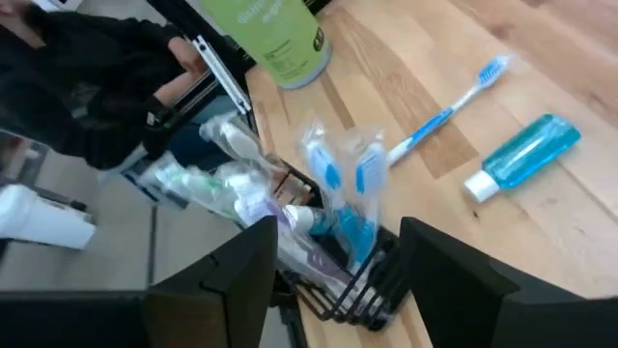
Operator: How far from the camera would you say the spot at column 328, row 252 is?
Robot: 0.216 meters
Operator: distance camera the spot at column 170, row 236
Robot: 1.951 meters
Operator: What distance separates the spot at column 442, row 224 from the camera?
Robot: 0.287 meters
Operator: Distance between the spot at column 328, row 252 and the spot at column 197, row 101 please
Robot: 0.527 meters
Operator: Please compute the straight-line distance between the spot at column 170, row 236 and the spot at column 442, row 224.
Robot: 1.967 meters
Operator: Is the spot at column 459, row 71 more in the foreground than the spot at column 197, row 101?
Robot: Yep
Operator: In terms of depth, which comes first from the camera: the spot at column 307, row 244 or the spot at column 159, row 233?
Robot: The spot at column 307, row 244
